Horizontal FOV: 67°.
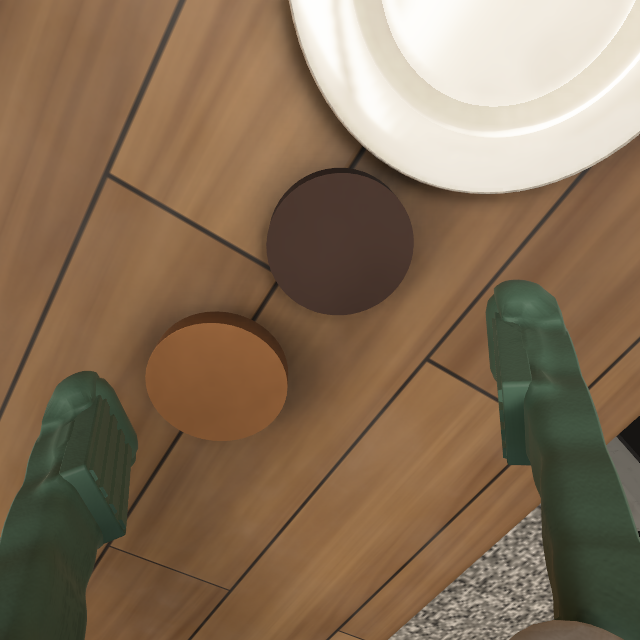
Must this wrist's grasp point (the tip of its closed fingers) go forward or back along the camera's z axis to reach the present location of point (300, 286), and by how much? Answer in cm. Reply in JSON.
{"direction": "forward", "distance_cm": 8.9}

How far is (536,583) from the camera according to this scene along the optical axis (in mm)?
1666

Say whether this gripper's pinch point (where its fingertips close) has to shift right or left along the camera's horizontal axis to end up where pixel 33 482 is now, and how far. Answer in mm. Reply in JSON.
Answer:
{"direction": "left", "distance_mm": 55}

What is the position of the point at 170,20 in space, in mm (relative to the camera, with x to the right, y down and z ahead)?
(-58, -117, 188)

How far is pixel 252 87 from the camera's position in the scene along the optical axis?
0.20 m

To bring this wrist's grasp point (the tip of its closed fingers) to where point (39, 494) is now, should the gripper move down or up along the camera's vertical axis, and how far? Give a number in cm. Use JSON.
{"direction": "down", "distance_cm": 2.1}

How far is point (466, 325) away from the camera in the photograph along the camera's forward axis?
0.25 m

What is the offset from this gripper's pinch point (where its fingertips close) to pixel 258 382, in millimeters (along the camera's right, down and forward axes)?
(-26, 18, 113)

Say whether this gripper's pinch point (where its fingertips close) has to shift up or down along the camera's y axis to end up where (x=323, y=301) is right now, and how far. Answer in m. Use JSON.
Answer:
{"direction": "up", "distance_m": 0.023}

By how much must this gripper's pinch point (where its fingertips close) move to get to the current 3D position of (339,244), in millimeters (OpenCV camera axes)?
(14, -48, 81)

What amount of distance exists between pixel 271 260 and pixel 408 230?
0.06 m

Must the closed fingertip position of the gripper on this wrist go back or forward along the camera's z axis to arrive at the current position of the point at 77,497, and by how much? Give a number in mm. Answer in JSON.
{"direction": "back", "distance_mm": 34}

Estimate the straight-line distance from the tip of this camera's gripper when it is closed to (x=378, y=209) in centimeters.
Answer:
10.1

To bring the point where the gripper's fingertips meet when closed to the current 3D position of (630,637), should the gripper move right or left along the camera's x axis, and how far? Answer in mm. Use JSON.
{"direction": "right", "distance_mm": 39}

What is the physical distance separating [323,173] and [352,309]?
64mm

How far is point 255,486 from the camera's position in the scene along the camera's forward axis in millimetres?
296

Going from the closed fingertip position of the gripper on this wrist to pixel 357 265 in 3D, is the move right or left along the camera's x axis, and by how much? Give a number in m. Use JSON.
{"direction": "right", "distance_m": 0.022}

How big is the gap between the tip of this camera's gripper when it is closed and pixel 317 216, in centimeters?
9.5

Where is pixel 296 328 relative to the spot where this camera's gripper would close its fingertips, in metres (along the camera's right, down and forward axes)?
(-0.007, -0.010, 0.114)

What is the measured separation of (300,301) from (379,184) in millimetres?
64
